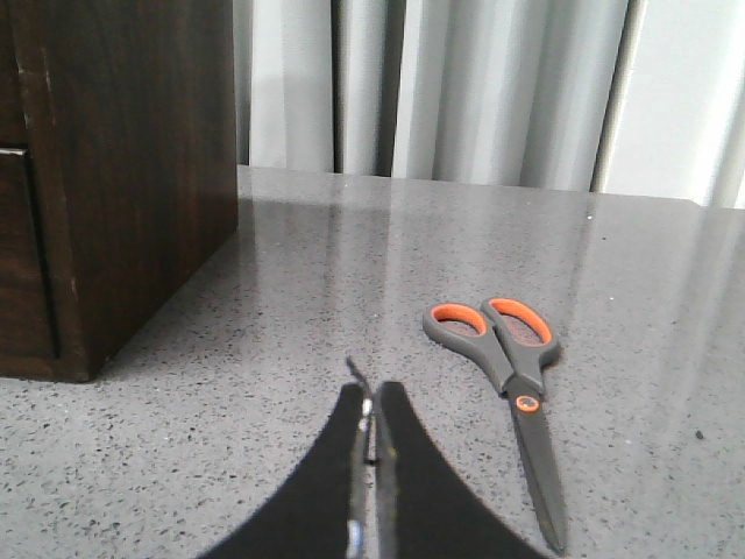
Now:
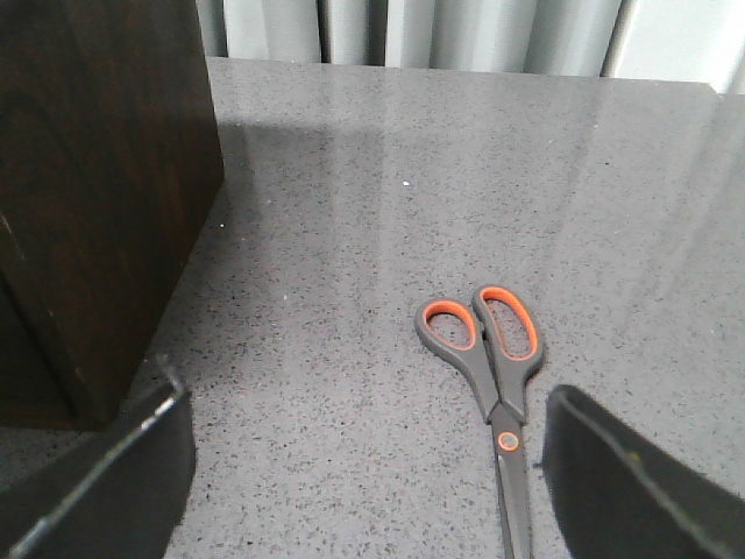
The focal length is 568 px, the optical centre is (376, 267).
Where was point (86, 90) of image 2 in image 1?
[137, 35]
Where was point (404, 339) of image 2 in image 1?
[410, 335]
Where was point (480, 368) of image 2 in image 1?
[492, 349]
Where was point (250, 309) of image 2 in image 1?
[252, 307]
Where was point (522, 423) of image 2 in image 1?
[540, 395]
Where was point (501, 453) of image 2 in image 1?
[519, 413]
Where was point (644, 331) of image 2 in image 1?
[661, 342]
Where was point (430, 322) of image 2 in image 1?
[437, 320]
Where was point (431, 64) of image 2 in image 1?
[433, 178]
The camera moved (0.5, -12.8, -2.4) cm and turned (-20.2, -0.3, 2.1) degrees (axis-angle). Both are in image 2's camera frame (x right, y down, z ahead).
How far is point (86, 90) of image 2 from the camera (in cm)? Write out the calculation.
Same point in image 1: (137, 35)
Lens distortion: small
Without the rotation = (137, 35) rotated by (20.2, 0.3, -2.1) degrees = (67, -238)
Parallax in y = -238 − 90 = -328 px
Pixels from centre = -238 − 267 = -505 px
Depth = (focal length × move down − pixels from centre × move ahead) / parallax = (568 × (-12.8) − (-505) × (-2.4)) / (-328) = (-7270.4 − 1212) / (-328) = -8482.4 / (-328) = 25.9 cm
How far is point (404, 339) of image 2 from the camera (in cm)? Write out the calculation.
Same point in image 1: (410, 335)
Lens distortion: small
Without the rotation = (410, 335) rotated by (20.2, 0.3, -2.1) degrees = (413, 131)
Parallax in y = 131 − 339 = -208 px
Pixels from centre = 131 − 267 = -136 px
Depth = (focal length × move down − pixels from centre × move ahead) / parallax = (568 × (-12.8) − (-136) × (-2.4)) / (-208) = (-7270.4 − 326.4) / (-208) = -7596.8 / (-208) = 36.5 cm
